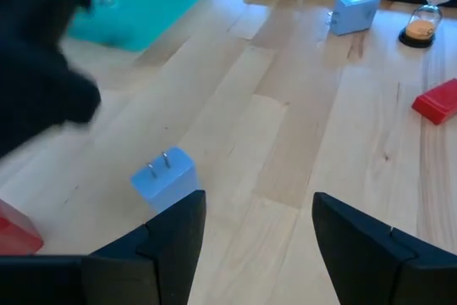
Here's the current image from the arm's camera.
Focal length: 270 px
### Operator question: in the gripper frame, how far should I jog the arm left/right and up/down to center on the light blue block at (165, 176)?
61 millimeters left, then 30 millimeters down

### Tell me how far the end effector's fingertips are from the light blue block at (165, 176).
roughly 114 millimeters

